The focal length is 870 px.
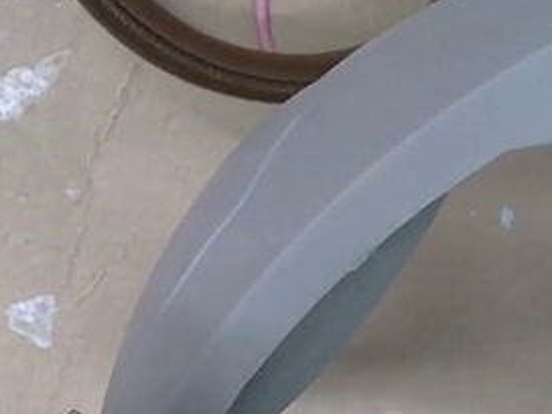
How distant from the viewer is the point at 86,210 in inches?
10.38

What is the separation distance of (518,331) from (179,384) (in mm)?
220

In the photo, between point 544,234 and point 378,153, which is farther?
point 544,234

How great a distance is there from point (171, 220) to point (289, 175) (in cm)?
17.6

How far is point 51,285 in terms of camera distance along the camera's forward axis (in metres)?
0.265

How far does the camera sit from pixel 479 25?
9.6 centimetres

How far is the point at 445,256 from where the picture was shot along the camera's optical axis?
0.283 meters

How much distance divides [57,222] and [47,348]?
1.59 inches

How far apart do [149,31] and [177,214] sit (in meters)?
0.063

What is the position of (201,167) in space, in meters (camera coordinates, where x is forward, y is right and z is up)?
(0.267, -0.023, 0.012)

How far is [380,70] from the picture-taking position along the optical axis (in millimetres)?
99

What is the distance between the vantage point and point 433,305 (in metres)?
0.285

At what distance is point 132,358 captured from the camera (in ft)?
0.329

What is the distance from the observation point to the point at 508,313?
0.289 metres

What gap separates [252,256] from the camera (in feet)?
0.298

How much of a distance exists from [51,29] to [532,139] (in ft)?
0.640

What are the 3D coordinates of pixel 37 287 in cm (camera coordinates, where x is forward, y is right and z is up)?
(26.5, -7.4, -2.5)

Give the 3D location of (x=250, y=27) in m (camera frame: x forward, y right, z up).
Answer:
(0.263, -0.008, 0.052)
